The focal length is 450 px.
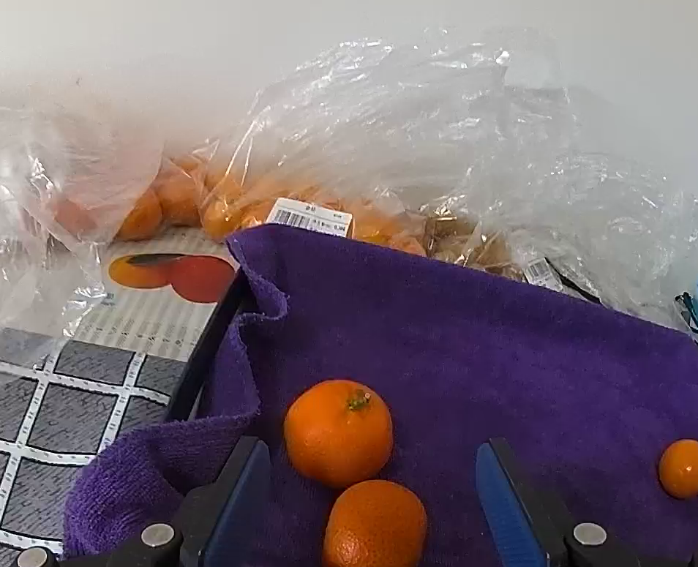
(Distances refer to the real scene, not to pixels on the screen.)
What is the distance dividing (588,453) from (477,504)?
82mm

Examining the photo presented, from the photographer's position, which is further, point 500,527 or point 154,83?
point 154,83

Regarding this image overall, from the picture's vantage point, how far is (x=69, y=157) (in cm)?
23.9

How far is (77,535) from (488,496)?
116 mm

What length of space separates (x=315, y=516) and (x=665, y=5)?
521mm

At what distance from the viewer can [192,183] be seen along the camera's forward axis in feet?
1.050

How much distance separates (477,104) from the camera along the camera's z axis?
13.18 inches

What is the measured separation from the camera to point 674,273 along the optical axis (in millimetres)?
459

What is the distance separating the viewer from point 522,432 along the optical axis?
207mm

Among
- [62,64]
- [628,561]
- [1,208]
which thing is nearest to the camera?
[628,561]

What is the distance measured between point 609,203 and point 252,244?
296mm

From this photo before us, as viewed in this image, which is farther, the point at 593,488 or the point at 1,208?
the point at 1,208

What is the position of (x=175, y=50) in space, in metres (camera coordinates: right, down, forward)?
(-0.149, -0.203, 0.329)

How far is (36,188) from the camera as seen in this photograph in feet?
0.715

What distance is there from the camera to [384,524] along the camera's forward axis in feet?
0.385

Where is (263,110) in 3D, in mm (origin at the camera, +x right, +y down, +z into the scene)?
(-65, -130, 317)

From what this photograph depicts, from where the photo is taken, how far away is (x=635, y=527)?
163 mm

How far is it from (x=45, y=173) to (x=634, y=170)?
0.440 metres

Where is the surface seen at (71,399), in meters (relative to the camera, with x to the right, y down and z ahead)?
(-0.122, 0.047, 0.165)

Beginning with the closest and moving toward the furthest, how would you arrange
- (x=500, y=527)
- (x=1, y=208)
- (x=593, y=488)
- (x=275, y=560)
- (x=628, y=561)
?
1. (x=628, y=561)
2. (x=500, y=527)
3. (x=275, y=560)
4. (x=593, y=488)
5. (x=1, y=208)

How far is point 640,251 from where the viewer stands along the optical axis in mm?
359

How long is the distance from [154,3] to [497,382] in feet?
1.295

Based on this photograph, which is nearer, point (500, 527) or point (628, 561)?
point (628, 561)
